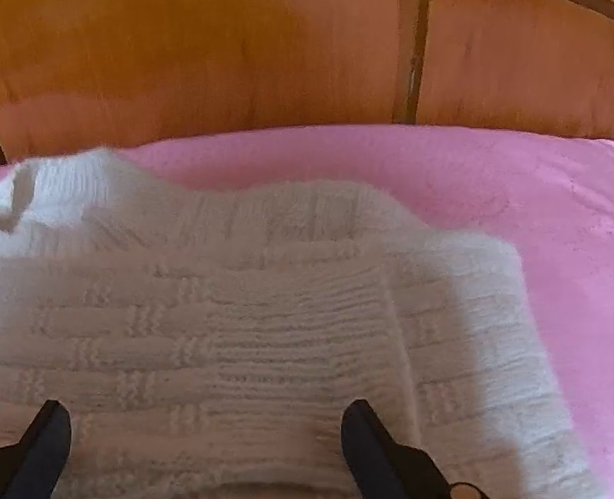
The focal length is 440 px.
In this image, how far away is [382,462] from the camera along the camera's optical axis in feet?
0.300

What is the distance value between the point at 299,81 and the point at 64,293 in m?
0.281

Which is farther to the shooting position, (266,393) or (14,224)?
(14,224)

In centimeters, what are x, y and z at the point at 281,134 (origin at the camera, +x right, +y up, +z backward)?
(-1.8, 9.7, -36.3)

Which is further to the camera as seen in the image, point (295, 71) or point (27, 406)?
point (295, 71)

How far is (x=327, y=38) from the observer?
343mm

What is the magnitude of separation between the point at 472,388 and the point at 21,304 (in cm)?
17.9

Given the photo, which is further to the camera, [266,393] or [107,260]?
[107,260]

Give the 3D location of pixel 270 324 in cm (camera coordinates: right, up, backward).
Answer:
(-1.3, -2.6, -15.2)

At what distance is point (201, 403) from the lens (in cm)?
12.8

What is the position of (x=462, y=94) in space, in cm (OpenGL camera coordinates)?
(16.5, 15.5, -40.6)

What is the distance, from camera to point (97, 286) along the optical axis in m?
0.160

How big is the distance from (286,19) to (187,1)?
80 millimetres

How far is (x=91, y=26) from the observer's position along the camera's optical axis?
11.14 inches

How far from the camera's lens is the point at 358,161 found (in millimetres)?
340

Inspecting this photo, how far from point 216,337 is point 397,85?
0.326 m

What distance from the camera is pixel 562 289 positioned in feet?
0.828

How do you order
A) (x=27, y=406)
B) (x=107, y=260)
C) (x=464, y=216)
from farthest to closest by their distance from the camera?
(x=464, y=216), (x=107, y=260), (x=27, y=406)

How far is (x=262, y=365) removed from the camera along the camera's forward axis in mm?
140

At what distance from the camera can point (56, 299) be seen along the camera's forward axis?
0.154 m

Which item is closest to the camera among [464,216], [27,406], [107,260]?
[27,406]

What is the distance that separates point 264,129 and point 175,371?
11.42 inches

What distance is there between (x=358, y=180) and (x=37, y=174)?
0.720 ft
